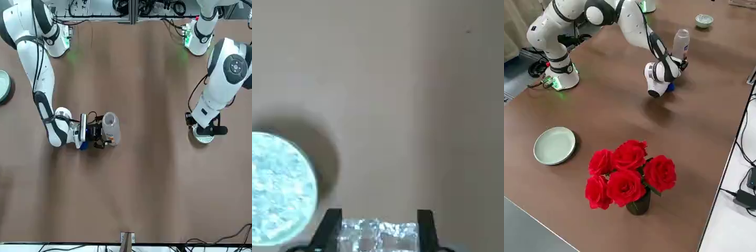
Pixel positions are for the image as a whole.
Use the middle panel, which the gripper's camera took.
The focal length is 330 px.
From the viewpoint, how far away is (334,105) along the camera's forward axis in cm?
42.0

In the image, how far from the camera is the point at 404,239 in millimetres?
139

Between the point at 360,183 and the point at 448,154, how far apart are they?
12.0 centimetres

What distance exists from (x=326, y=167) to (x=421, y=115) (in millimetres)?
140

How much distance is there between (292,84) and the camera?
420 millimetres

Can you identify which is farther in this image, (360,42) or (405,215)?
(405,215)

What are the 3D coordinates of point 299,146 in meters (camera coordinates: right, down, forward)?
(-0.100, 0.026, 0.430)

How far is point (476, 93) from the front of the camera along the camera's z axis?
405mm

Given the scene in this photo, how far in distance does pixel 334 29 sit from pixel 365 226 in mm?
312

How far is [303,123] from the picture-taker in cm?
42.6

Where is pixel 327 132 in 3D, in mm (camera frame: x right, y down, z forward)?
(-63, 8, 425)

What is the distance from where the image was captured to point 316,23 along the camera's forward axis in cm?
40.7

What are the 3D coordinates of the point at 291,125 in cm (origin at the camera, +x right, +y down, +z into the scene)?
(-11.0, -0.1, 42.7)

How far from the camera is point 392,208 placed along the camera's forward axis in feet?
1.421

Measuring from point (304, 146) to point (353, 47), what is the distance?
14.1 cm

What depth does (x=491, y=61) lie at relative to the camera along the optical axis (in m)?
0.399

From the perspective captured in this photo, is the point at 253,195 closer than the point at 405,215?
Yes

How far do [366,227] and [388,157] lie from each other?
0.281 m

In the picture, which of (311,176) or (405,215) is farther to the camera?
(405,215)

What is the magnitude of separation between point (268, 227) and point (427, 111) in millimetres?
237

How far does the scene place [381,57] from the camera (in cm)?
40.7
